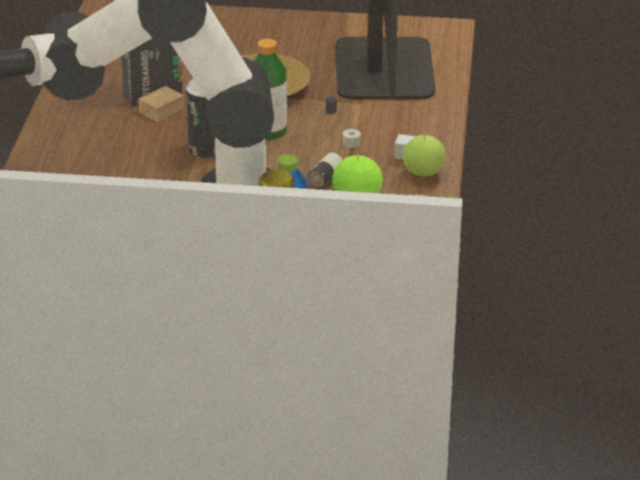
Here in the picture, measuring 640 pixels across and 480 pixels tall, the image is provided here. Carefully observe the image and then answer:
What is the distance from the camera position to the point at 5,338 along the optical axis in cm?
272.9

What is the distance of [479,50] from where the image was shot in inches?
194.34

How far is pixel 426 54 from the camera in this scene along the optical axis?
3387 millimetres

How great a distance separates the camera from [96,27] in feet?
9.35

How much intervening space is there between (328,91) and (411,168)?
12.67 inches

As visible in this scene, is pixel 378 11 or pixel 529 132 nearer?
pixel 378 11

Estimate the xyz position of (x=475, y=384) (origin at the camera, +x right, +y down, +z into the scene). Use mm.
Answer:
(306, 284, 3749)

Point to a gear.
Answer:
[351, 138]

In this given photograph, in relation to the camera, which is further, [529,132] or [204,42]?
[529,132]

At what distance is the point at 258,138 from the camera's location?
2866 mm

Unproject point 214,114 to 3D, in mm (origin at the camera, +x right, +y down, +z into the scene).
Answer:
(-157, -187, 2837)

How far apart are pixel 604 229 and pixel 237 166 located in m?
1.52

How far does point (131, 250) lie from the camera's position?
2.62 m

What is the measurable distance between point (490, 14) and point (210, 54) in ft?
7.92

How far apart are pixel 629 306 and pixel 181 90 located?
119.9cm

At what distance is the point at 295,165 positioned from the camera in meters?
2.85

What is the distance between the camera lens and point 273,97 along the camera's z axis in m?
3.11

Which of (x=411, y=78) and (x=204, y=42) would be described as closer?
(x=204, y=42)

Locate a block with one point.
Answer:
[161, 104]
